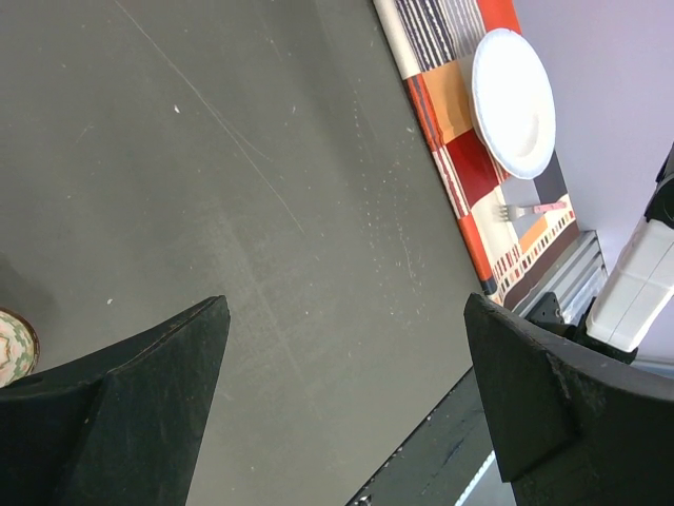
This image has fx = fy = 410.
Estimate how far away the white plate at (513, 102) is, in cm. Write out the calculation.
Actual size ~ 20.6 cm
Edge pixels: (505, 29), (522, 178)
Apparent size = sqrt((522 - 505)**2 + (178 - 29)**2) = 150 px
Depth = focal length * actual size / apparent size = 410 * 20.6 / 150 = 56.3 cm
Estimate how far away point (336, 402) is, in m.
0.409
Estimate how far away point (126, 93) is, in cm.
31.1
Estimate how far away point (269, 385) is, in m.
0.366
